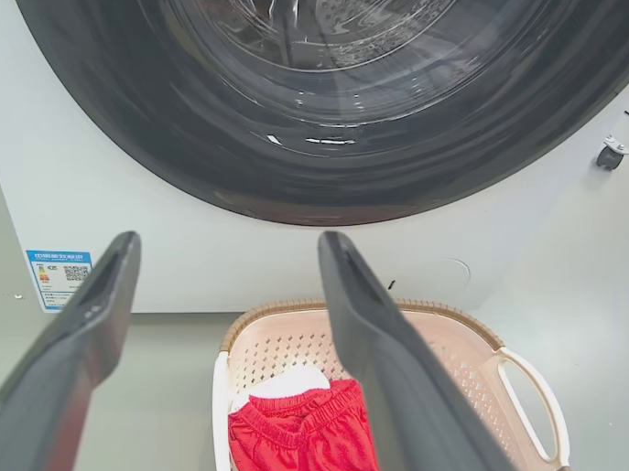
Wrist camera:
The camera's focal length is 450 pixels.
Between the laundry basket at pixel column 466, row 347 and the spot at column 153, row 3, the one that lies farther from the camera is the laundry basket at pixel column 466, row 347.
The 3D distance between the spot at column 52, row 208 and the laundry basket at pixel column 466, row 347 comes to 18 in.
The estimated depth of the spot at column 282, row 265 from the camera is 22 in.
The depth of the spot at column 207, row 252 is 20 in.
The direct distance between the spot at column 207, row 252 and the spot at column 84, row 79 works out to 10 in.
